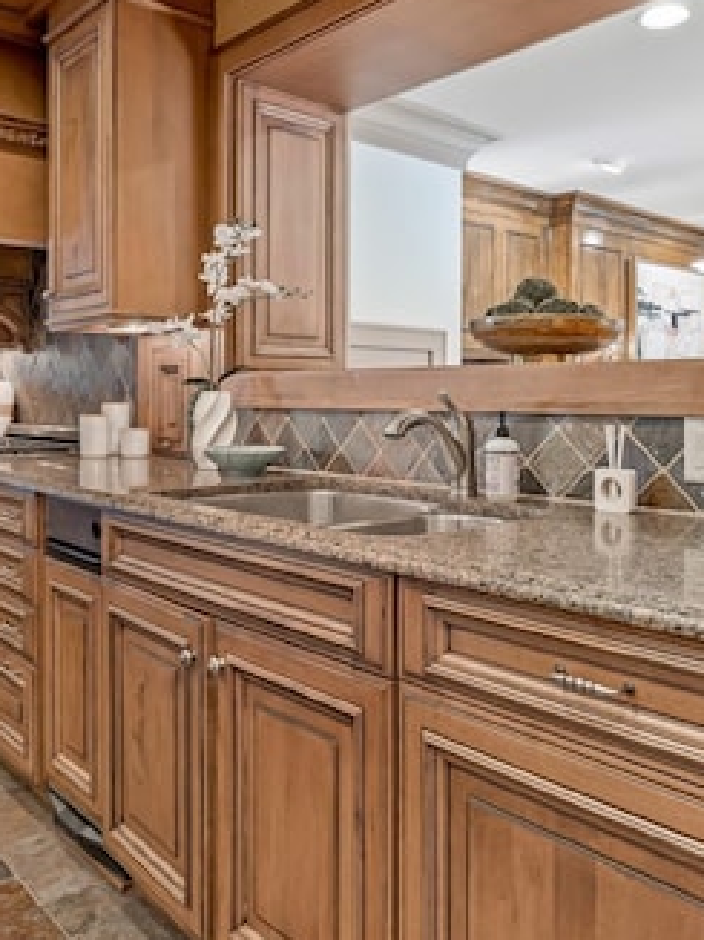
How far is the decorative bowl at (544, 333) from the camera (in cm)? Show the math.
Opposite edges: (471, 334), (619, 334)
Actual size ~ 36.6 cm
Apparent size = 619 - 471 = 148 px
Focal length ~ 870 px
Distance = focal length * actual size / apparent size = 870 * 36.6 / 148 = 215.1 cm
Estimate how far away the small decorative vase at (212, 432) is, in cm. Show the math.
Opposite edges: (212, 389), (208, 465)
Actual size ~ 23.4 cm
Apparent size = sqrt((212 - 208)**2 + (465 - 389)**2) = 76 px
Distance = focal length * actual size / apparent size = 870 * 23.4 / 76 = 267.9 cm
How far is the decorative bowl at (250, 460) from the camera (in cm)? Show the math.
Opposite edges: (205, 455), (286, 455)
Actual size ~ 22.4 cm
Apparent size = 286 - 205 = 81 px
Distance = focal length * actual size / apparent size = 870 * 22.4 / 81 = 240.6 cm
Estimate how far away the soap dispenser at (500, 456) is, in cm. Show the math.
Opposite edges: (501, 412), (500, 501)
Actual size ~ 19.4 cm
Apparent size = sqrt((501 - 500)**2 + (501 - 412)**2) = 89 px
Distance = focal length * actual size / apparent size = 870 * 19.4 / 89 = 189.6 cm
